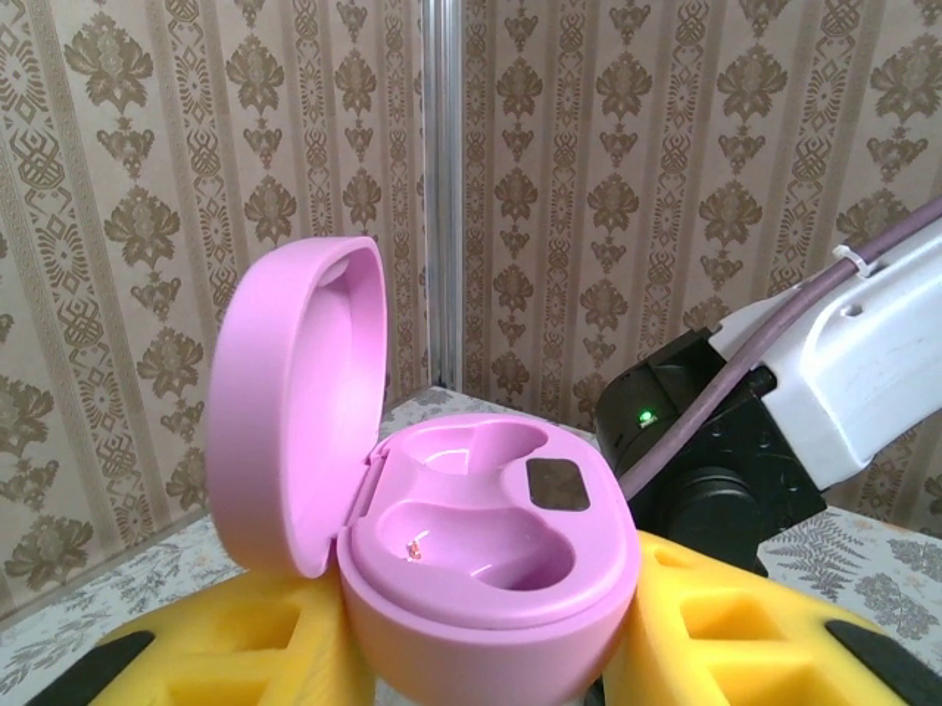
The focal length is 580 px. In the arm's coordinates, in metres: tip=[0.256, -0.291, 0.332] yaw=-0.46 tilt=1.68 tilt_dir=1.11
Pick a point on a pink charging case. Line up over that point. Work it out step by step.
Pink charging case: at (493, 565)
Where the gripper would land: (487, 563)
Error right in the picture ≈ 0.001 m
Error up in the picture ≈ -0.013 m
Picture right, in the arm's axes = (cos(yaw), sin(yaw)) = (cos(-0.46), sin(-0.46)) = (0.896, -0.444)
Picture up, in the arm's axes = (-sin(yaw), cos(yaw)) = (0.444, 0.896)
Move = error right × picture right + error up × picture up = 0.001 × (0.896, -0.444) + (-0.013) × (0.444, 0.896) = (-0.005, -0.012) m
Target = tip + move = (0.256, -0.291) + (-0.005, -0.012) = (0.251, -0.303) m
Distance to move = √((-0.005)² + (-0.012)²) = 0.013 m
Lined up to begin with (within 0.02 m)? 0.013 < 0.02, so yes
